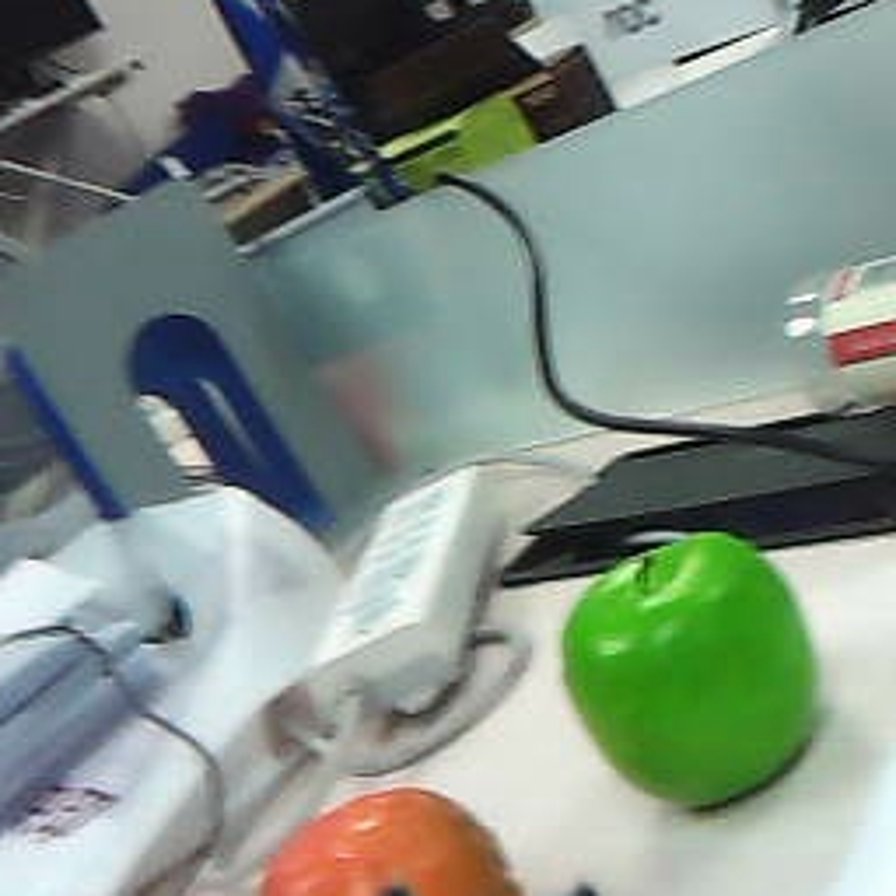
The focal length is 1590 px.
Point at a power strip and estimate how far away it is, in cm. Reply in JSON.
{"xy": [393, 645], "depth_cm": 65.8}
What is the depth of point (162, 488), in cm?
92.4
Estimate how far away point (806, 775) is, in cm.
49.0
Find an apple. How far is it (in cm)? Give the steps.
Location: (691, 663)
Endpoints: (641, 554), (748, 790)
Size in pixels = sqrt((748 - 641)**2 + (790 - 554)**2) = 259 px
Actual size ~ 7.8 cm
Distance = focal length * actual size / size in pixels = 1590 * 7.8 / 259 = 47.9 cm
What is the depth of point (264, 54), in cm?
109.8
